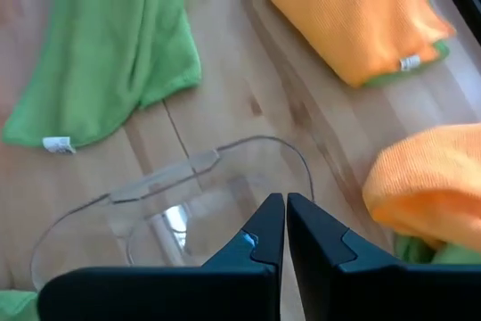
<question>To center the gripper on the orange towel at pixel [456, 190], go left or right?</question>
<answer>right</answer>
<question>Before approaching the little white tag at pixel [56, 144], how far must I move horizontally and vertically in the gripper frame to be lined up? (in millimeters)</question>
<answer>left 194 mm and down 21 mm</answer>
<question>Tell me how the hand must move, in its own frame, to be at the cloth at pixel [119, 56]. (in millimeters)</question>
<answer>left 147 mm, up 51 mm and forward 194 mm</answer>
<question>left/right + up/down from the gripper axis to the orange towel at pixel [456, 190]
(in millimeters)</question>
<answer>right 135 mm and down 43 mm</answer>
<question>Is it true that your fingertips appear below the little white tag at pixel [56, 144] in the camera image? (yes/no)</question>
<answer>yes</answer>
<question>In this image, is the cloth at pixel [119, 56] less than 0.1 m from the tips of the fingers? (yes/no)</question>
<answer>no</answer>
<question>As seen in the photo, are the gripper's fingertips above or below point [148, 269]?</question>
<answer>above</answer>
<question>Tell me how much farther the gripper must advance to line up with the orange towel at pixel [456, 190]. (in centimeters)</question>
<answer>10.1 cm</answer>
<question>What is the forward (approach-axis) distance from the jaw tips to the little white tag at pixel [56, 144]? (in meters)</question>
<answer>0.148 m</answer>
